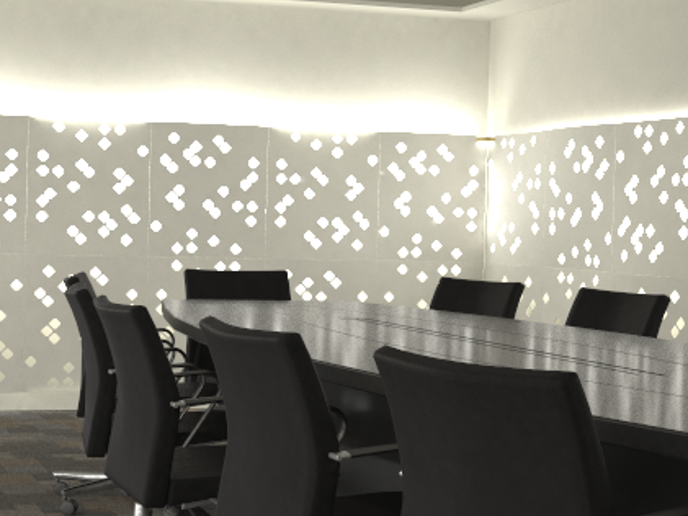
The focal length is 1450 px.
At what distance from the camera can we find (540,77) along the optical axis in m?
7.23

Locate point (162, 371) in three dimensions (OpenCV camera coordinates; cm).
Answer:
(-40, 25, 316)

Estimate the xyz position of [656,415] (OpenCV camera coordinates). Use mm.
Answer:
(490, 249, 2359)

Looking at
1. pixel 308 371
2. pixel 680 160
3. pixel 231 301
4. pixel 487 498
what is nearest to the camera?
pixel 487 498

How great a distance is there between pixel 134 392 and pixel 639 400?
121 cm

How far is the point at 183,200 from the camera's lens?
6.99 meters

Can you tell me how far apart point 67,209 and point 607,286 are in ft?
8.16

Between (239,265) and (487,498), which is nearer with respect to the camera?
(487,498)

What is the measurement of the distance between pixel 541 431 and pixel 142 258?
503 cm

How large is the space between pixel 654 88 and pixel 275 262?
6.53 ft

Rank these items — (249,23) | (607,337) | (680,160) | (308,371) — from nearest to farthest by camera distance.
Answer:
(308,371)
(607,337)
(680,160)
(249,23)

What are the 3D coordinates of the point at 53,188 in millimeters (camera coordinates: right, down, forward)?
(-1371, -328, 6741)

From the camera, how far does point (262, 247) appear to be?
7140 mm

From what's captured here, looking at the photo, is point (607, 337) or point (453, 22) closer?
point (607, 337)

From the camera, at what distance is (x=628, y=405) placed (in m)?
2.47

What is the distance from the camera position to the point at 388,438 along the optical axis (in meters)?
3.40

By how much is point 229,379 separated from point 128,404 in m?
0.62

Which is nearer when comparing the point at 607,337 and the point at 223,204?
the point at 607,337

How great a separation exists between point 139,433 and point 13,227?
3644mm

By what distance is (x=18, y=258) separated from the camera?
6.70 metres

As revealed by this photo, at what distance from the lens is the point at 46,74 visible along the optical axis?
6853 mm

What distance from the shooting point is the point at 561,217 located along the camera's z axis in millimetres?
7021

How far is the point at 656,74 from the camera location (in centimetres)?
632
